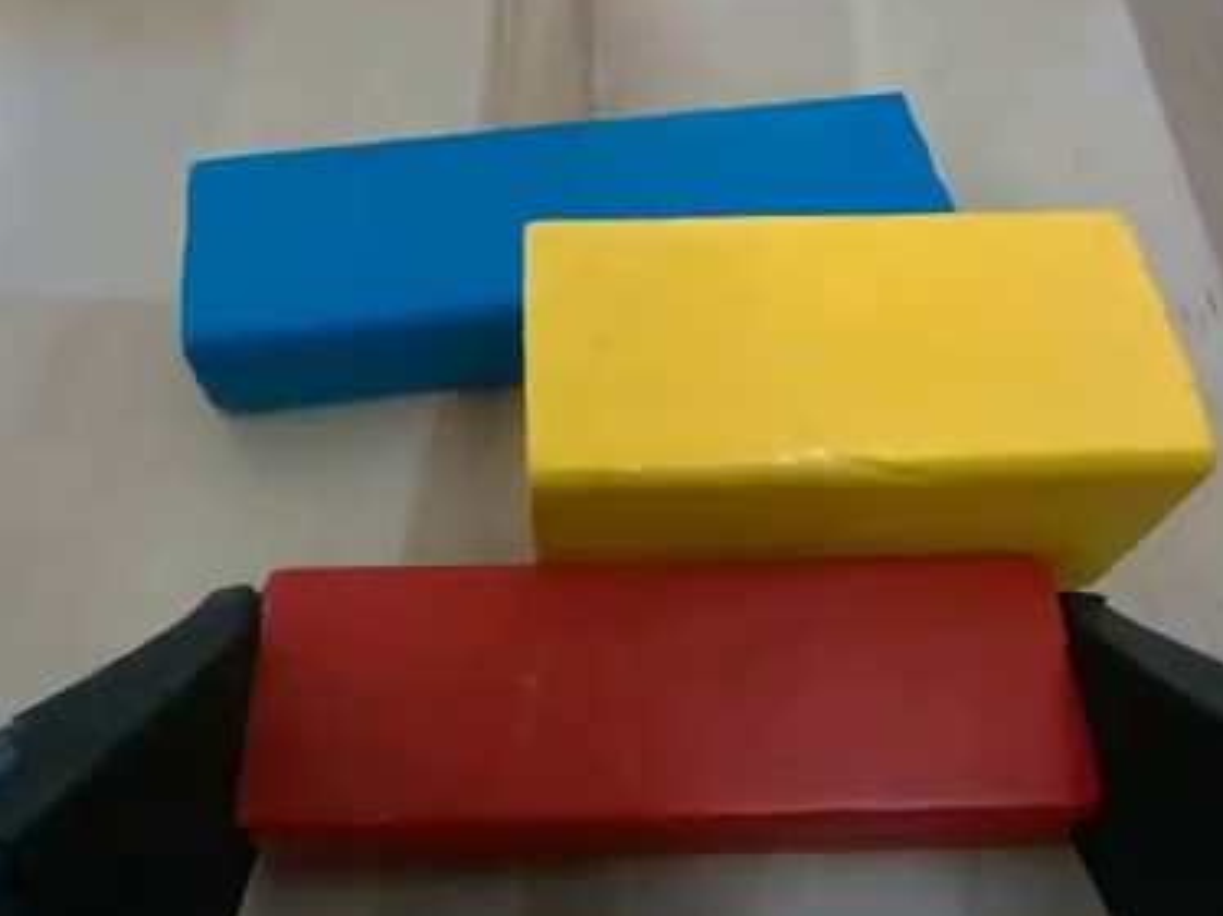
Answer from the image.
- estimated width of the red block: 2.4cm
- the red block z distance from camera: 9.0cm
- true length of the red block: 7.1cm
